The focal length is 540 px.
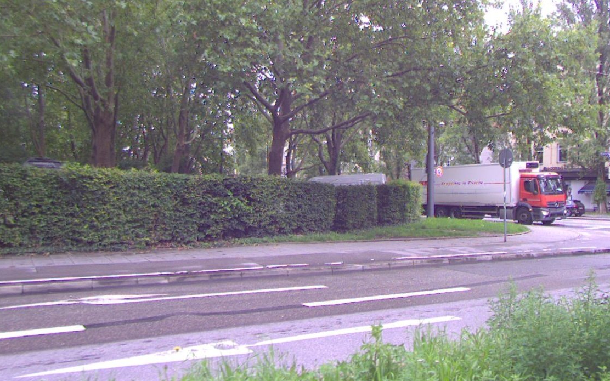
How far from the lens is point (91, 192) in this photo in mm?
12182

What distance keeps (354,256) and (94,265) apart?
17.8 feet

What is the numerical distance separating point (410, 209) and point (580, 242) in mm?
9348

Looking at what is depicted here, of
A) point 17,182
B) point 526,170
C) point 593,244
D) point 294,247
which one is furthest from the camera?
point 526,170

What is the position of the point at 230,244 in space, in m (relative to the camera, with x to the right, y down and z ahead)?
(-1.84, 1.30, 13.44)

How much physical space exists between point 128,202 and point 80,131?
4716 centimetres

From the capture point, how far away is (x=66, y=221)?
11993 millimetres

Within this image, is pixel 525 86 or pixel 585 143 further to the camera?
pixel 585 143

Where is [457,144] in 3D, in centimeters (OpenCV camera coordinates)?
(2039, -592, 7181)

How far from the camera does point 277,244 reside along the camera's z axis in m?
13.8

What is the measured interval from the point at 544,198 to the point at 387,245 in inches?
826

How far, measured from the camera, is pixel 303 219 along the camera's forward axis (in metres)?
16.6

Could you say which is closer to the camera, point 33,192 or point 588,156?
point 33,192

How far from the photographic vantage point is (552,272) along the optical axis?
415 inches

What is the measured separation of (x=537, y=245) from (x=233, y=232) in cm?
855

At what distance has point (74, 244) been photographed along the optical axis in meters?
12.1

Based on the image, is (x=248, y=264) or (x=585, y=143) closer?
(x=248, y=264)

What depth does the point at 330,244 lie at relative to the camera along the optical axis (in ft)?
45.8

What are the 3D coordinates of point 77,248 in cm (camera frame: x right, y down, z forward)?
(-507, 123, 1210)

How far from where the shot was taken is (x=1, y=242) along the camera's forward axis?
11.4m

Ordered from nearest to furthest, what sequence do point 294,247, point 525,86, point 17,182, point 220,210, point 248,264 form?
point 248,264
point 17,182
point 294,247
point 220,210
point 525,86

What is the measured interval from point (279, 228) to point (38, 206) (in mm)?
6560

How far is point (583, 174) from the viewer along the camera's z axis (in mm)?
63293
